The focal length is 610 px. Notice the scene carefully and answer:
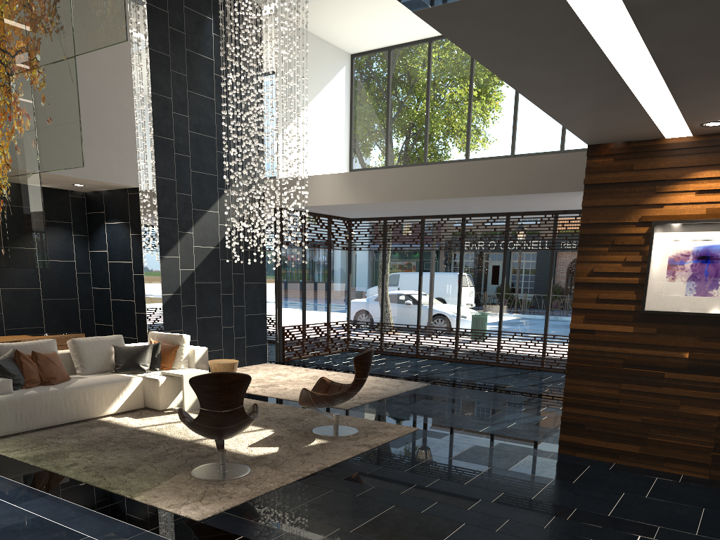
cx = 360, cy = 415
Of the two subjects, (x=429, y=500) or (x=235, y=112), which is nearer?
(x=429, y=500)

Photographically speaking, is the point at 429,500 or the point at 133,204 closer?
the point at 429,500

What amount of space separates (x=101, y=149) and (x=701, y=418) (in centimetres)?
780

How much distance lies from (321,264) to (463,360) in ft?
11.3

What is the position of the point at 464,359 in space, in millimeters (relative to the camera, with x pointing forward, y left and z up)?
(11892, -2048, 1099)

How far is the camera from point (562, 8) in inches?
103

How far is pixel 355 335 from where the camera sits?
13299mm

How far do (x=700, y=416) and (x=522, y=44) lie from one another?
353 centimetres

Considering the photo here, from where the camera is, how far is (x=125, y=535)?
12.8 feet

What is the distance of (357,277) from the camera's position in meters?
13.0

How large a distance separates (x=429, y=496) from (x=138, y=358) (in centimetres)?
446

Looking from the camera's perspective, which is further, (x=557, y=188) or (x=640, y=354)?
(x=557, y=188)

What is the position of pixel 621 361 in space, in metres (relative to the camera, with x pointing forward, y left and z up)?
(5.46, -2.36, 0.49)

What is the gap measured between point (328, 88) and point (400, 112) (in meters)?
1.46

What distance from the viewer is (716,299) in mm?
4948

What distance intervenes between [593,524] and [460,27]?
3144 mm

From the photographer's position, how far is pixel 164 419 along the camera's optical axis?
22.6 ft

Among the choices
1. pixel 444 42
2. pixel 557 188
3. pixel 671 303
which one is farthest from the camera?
pixel 444 42

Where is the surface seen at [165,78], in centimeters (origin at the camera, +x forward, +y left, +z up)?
(868, 278, 483)

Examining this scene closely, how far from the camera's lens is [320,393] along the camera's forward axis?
667cm

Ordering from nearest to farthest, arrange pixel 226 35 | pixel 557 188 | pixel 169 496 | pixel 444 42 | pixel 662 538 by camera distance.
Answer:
pixel 662 538 → pixel 169 496 → pixel 557 188 → pixel 226 35 → pixel 444 42

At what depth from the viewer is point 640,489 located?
496 cm

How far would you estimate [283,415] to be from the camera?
23.6 ft
